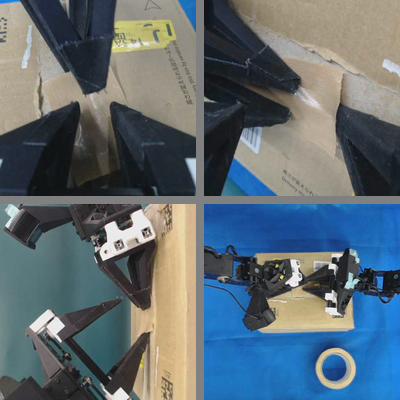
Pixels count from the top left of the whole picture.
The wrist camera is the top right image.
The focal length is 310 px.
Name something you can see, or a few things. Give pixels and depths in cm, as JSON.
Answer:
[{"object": "small tan-brown paper tape strip", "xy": [317, 107], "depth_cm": 14.3}]

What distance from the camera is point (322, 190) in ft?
0.529

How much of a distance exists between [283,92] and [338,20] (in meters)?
0.047

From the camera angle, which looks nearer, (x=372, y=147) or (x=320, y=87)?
(x=372, y=147)

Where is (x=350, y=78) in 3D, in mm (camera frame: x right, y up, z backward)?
(20, 8, -125)

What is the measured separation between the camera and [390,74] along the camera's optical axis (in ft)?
0.375

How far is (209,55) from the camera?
0.125 metres

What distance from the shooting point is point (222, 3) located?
5.84 inches

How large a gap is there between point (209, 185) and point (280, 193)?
8.2 cm

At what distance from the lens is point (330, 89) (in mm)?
133

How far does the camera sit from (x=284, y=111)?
0.153 m

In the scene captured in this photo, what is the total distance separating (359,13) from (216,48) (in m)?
0.057

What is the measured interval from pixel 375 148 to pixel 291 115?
0.070 metres

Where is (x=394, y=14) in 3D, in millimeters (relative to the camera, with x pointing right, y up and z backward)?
(32, 28, -106)

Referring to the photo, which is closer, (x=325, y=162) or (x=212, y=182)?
(x=212, y=182)

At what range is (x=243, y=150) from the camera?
0.646ft

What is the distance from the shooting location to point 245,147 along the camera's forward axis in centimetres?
19.4
